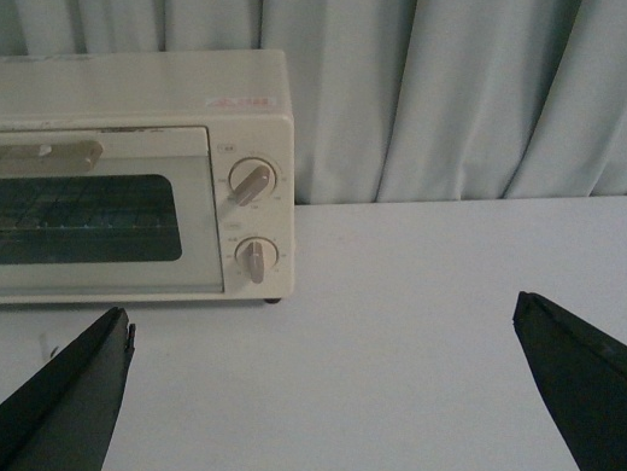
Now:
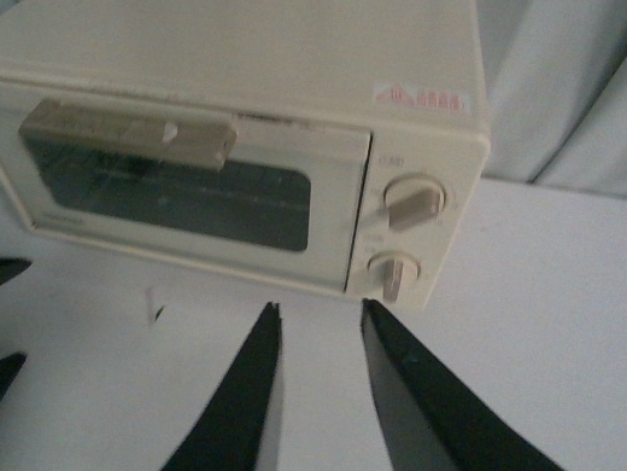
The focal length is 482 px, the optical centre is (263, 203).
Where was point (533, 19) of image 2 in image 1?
[329, 66]
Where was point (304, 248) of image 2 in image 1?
[180, 253]
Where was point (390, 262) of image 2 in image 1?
[250, 245]
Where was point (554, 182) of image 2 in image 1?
[390, 198]
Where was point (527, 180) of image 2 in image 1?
[370, 200]
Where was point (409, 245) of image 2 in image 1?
[262, 228]
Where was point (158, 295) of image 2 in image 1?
[52, 337]
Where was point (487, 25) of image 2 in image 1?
[299, 75]
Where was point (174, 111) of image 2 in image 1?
[47, 136]
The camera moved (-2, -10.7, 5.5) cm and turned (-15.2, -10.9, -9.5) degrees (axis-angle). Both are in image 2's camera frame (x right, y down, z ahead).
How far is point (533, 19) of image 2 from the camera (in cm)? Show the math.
In image 1: (329, 66)
Lens distortion: small
Corrected for the turn = (329, 66) rotated by (15.2, 10.9, 9.5) degrees = (479, -75)
Disparity in y = -75 - 19 = -94 px
Pixels from centre = -75 - 203 = -278 px
Depth = (focal length · move down - pixels from centre · move ahead) / disparity = (482 · (-10.7) - (-278) · 5.5) / (-94) = (-5157.4 - (-1529)) / (-94) = -3628.4 / (-94) = 38.6 cm
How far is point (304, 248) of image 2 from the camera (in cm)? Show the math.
In image 1: (180, 253)
Lens distortion: small
Corrected for the turn = (180, 253) rotated by (15.2, 10.9, 9.5) degrees = (276, 118)
Disparity in y = 118 - 248 = -130 px
Pixels from centre = 118 - 203 = -85 px
Depth = (focal length · move down - pixels from centre · move ahead) / disparity = (482 · (-10.7) - (-85) · 5.5) / (-130) = (-5157.4 - (-467.5)) / (-130) = -4689.9 / (-130) = 36.1 cm
